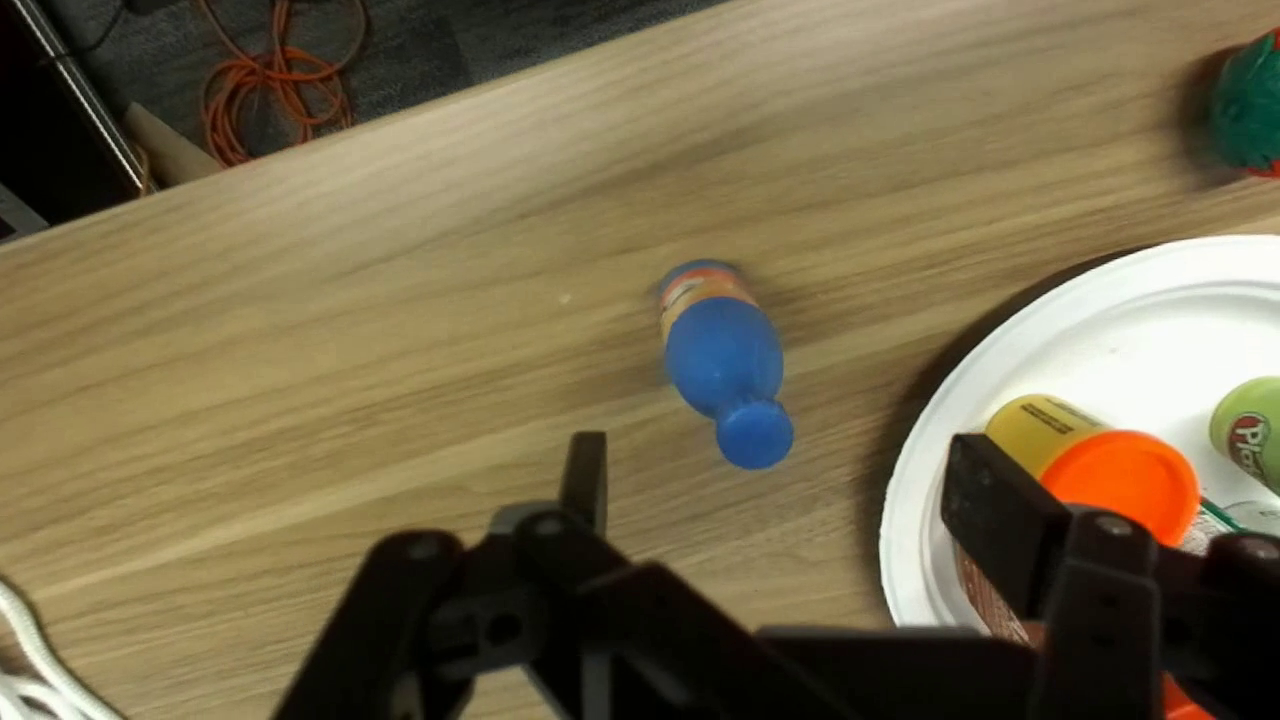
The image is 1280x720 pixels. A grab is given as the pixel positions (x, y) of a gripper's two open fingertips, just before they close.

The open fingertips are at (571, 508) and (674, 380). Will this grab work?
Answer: No

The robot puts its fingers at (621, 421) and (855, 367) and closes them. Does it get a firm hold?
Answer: Yes

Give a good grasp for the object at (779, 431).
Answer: [[665, 411], [806, 355]]

